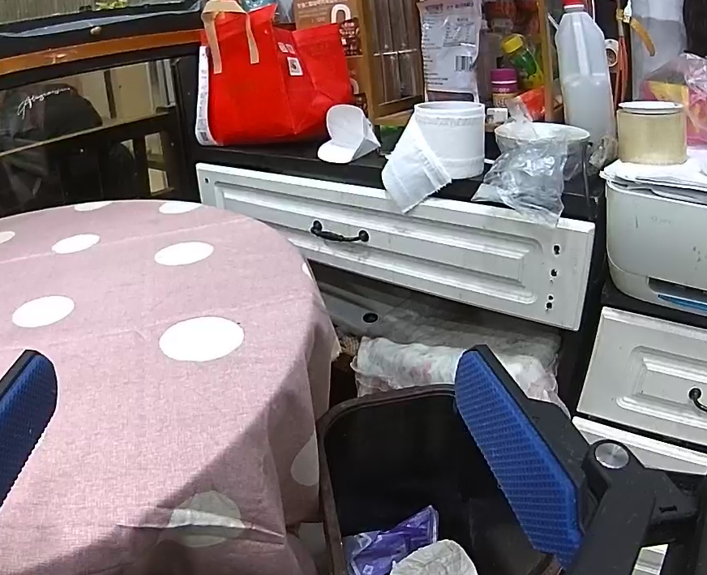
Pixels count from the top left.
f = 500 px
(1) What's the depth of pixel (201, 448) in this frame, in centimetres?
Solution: The camera is 29 centimetres from pixel (201, 448).
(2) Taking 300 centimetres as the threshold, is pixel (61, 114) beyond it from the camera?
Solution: no
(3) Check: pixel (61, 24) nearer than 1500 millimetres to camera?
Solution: yes
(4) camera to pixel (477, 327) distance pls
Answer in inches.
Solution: Maybe 33 inches.
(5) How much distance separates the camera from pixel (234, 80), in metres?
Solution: 0.88 metres, roughly.
